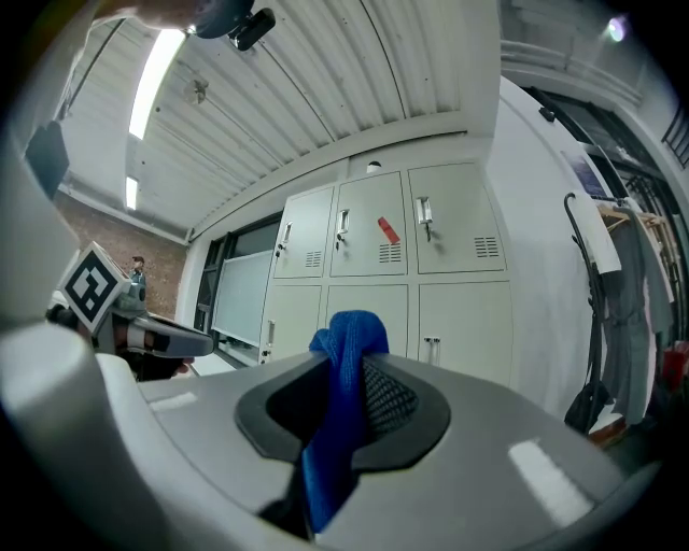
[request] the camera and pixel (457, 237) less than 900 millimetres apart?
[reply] yes
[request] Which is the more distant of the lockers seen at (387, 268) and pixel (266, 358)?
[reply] pixel (266, 358)
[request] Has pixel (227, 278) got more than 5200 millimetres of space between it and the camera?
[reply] no
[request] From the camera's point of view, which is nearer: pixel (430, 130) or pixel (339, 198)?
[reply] pixel (339, 198)
